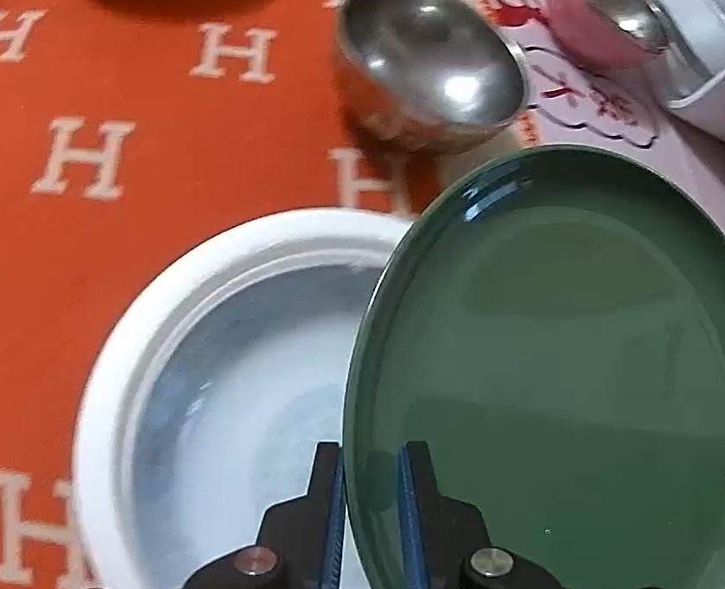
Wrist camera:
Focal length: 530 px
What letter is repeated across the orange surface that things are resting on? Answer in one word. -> H
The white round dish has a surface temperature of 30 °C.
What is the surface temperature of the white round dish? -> The white round dish has a surface temperature of 30 °C.
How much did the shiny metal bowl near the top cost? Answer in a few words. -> Can't tell from the photo.
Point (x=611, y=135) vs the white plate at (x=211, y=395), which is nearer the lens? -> the white plate at (x=211, y=395)
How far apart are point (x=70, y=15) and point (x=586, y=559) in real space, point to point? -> about 14.6 inches
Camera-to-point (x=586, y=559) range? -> about 5.4 inches
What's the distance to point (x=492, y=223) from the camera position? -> about 6.1 inches
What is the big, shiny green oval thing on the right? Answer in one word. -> Plate
